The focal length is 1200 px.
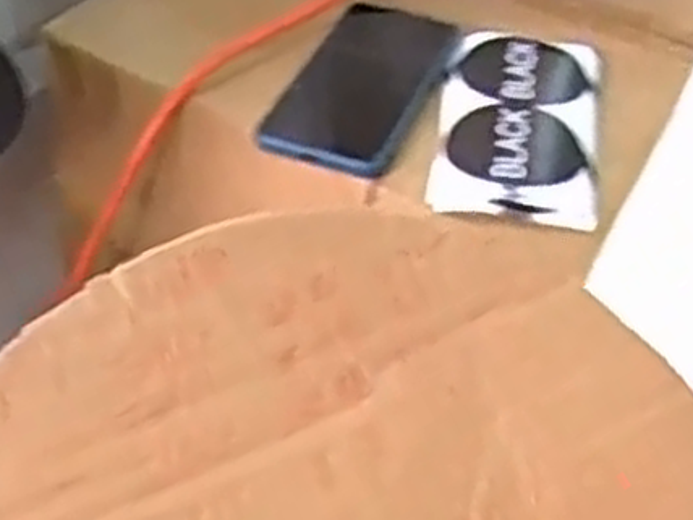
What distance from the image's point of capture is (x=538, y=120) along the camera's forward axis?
2.261 ft

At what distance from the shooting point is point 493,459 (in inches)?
12.36

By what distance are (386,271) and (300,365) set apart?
34mm

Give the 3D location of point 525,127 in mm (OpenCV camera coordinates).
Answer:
(102, -76, 681)

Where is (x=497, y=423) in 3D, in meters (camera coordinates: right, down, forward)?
(0.040, 0.043, 0.316)

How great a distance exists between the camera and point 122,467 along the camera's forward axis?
0.904 ft

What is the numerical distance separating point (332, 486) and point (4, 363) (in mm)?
83

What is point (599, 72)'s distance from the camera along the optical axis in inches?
28.98

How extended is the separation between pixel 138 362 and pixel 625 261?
15.20 inches

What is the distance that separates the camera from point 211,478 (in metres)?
0.284

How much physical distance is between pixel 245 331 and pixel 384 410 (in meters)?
0.042

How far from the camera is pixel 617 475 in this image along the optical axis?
1.064ft

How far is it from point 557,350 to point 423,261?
4.6 cm

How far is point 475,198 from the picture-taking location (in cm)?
63.6

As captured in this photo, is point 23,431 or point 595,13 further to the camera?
point 595,13

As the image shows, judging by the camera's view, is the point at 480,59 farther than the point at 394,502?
Yes

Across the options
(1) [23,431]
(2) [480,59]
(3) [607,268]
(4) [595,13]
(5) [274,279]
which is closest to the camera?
(1) [23,431]

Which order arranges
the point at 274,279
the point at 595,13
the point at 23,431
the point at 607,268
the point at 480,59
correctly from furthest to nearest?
the point at 595,13 → the point at 480,59 → the point at 607,268 → the point at 274,279 → the point at 23,431

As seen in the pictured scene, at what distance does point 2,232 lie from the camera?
37.28 inches

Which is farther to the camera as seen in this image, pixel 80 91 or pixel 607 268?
pixel 80 91

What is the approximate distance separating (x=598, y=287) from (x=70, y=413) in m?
0.386

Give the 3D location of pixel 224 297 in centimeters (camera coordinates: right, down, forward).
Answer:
(-2.9, 0.9, 29.1)

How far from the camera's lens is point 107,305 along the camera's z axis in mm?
279
